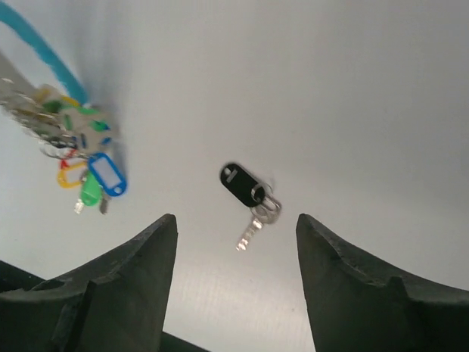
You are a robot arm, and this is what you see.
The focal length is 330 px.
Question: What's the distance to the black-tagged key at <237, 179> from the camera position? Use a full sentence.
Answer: Along the camera's viewing axis, the black-tagged key at <237, 179> is 28.1 cm out.

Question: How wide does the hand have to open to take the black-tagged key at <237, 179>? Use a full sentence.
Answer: The black-tagged key at <237, 179> has a width of 2.4 cm.

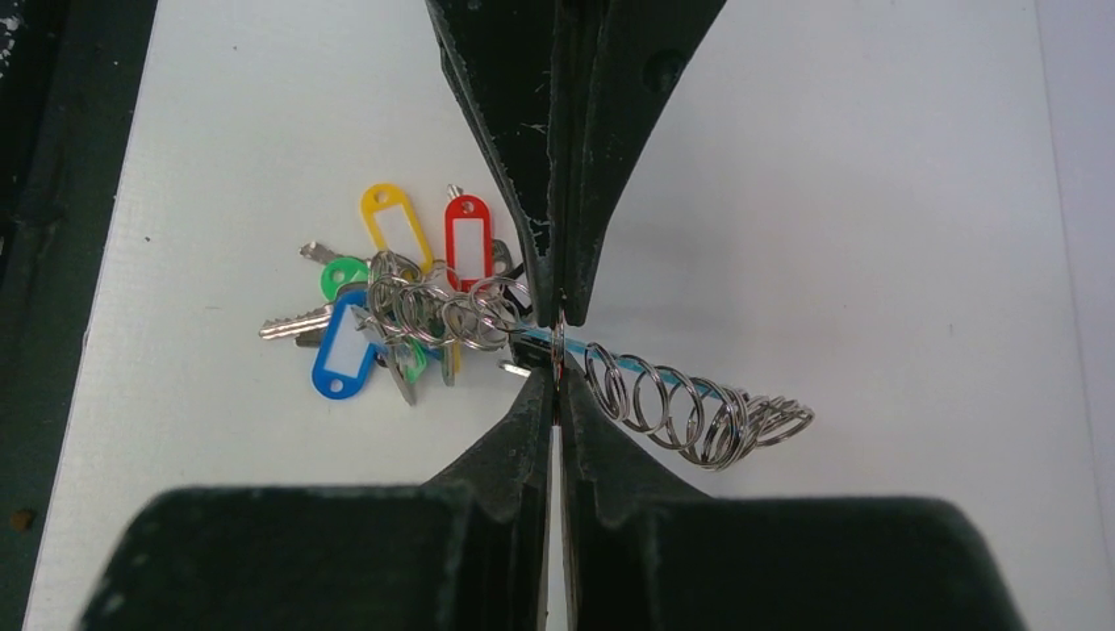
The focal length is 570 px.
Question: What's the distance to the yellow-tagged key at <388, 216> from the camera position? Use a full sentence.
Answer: Along the camera's viewing axis, the yellow-tagged key at <388, 216> is 26.7 cm out.

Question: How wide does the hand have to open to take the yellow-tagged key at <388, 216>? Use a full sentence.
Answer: The yellow-tagged key at <388, 216> has a width of 2.2 cm.

